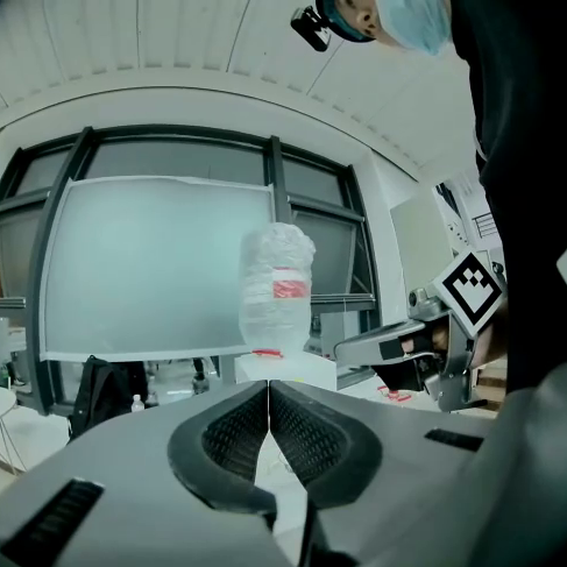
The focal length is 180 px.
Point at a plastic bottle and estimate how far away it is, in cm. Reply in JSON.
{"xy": [275, 255], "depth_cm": 60.0}
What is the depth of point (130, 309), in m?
0.992
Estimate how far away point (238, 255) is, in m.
1.289
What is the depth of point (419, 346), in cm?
14.2
